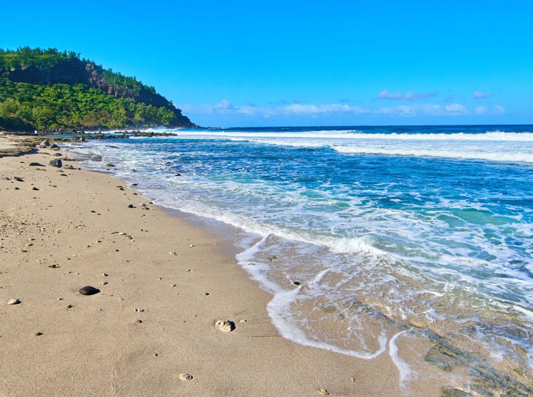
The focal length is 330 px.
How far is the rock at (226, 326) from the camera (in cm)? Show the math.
Endpoints: (215, 325), (235, 325)
Physical size ≈ 18.6 cm
Apparent size = 235 − 215 = 20 px
Distance = focal length × physical size ÷ apparent size = 330 × 18.6 ÷ 20 = 306.9 cm
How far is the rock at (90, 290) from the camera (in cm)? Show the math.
Endpoints: (78, 290), (100, 290)
Physical size ≈ 23.2 cm
Apparent size = 100 − 78 = 22 px
Distance = focal length × physical size ÷ apparent size = 330 × 23.2 ÷ 22 = 348.0 cm
